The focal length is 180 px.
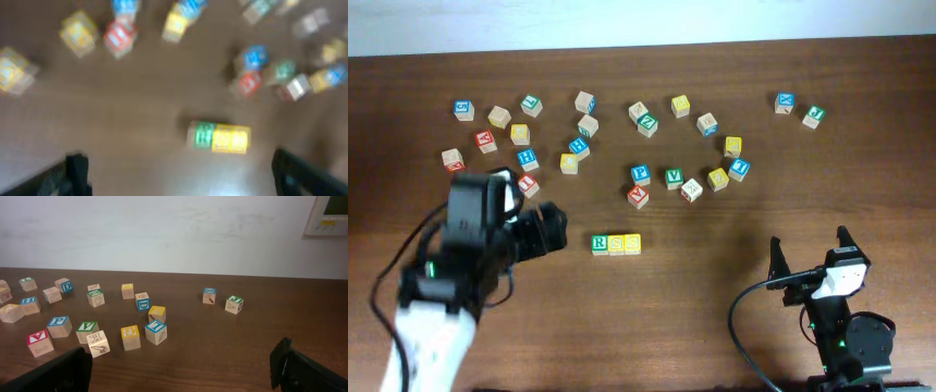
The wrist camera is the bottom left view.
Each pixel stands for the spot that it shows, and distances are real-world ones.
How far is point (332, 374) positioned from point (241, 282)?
21.07 inches

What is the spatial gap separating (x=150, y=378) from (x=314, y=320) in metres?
0.385

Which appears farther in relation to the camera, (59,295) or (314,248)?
(314,248)

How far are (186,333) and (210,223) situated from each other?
363mm

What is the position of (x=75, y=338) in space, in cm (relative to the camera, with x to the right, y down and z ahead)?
(-19.4, 9.1, 35.1)

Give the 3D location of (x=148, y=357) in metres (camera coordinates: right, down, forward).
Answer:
(-0.042, 0.112, 0.312)

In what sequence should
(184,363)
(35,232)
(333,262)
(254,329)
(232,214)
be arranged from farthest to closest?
(35,232) → (333,262) → (232,214) → (254,329) → (184,363)

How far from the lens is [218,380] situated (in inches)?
10.69

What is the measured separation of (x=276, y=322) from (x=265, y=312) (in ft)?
0.129

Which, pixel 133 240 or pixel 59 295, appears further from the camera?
pixel 133 240

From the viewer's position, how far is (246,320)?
1.316 feet

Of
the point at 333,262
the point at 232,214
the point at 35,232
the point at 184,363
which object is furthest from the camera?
the point at 35,232

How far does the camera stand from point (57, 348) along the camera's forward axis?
1.077ft

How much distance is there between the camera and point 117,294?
504 millimetres

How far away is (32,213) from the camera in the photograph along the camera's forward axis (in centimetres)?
58.5

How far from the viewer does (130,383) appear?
268 millimetres

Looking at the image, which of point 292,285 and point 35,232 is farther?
point 35,232

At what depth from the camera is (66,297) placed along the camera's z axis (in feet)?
1.604

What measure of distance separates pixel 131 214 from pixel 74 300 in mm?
314

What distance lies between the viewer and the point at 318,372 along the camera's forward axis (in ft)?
0.211

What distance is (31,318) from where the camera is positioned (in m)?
0.410

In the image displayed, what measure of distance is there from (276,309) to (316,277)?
29.4 centimetres

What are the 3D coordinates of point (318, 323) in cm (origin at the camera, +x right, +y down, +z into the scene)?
(32.7, 6.7, 39.1)
